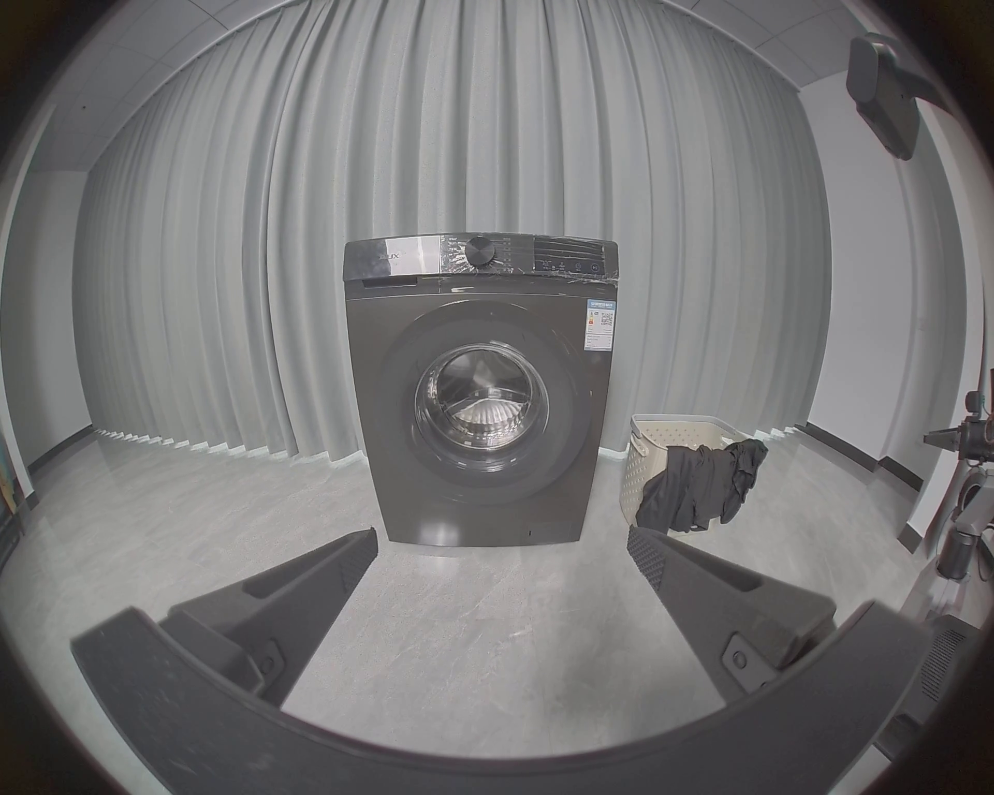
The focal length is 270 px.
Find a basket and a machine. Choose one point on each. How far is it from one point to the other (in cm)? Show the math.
Basket: at (643, 454), depth ≈ 73.2 cm
Machine: at (481, 340), depth ≈ 53.7 cm
Gap across the image ≈ 54.6 cm
Depth gap = 73.2 - 53.7 = 19.5 cm
Distance = sqrt(gap across the image^2 + depth gap^2) = sqrt(54.6^2 + 19.5^2) = 58.0 cm
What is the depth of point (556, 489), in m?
0.68
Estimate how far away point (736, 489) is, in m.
0.60
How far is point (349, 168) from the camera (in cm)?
78.3
